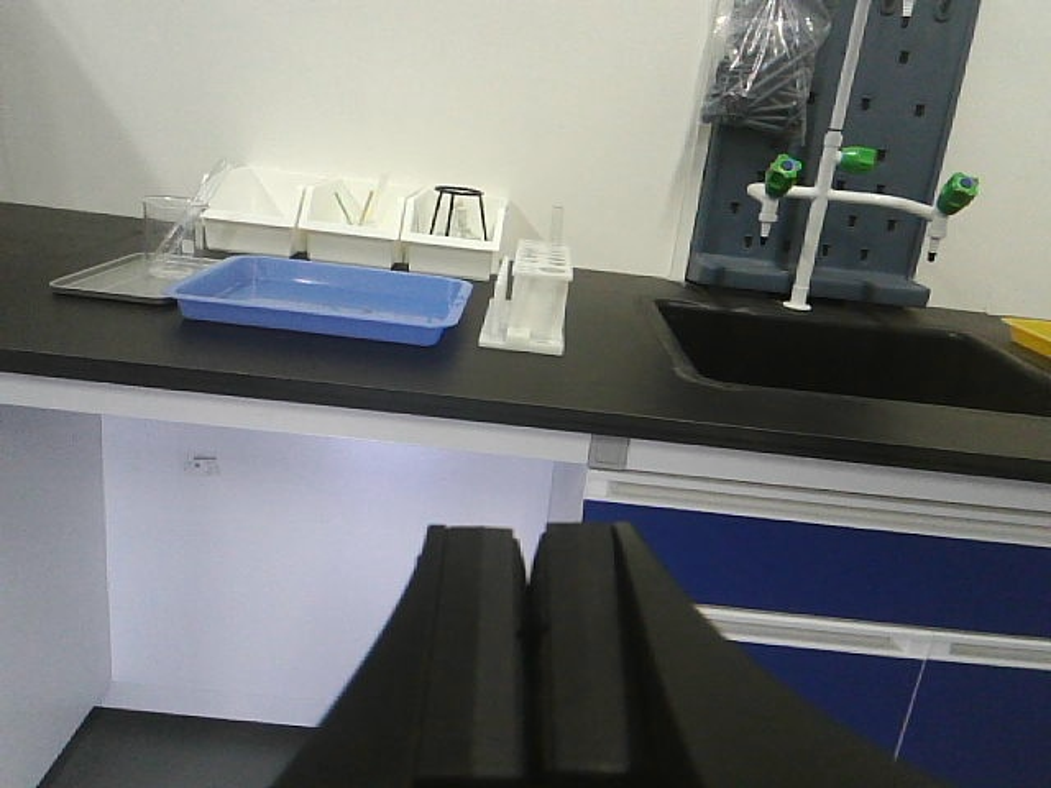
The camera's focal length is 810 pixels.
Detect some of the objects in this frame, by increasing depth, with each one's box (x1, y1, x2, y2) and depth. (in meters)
- metal tray: [49, 253, 215, 304]; 1.047 m
- blue plastic tray: [168, 256, 471, 345]; 1.079 m
- white lab faucet: [747, 0, 979, 310]; 1.096 m
- yellow plastic tray: [1003, 318, 1051, 358]; 1.215 m
- white plastic bin: [401, 189, 507, 281]; 1.263 m
- clear plastic bag: [703, 0, 836, 140]; 1.300 m
- black sink: [657, 300, 1051, 415]; 1.302 m
- dark gray drying rack: [686, 0, 980, 305]; 1.346 m
- white plastic bin: [299, 177, 415, 269]; 1.357 m
- white plastic bin: [202, 166, 324, 256]; 1.436 m

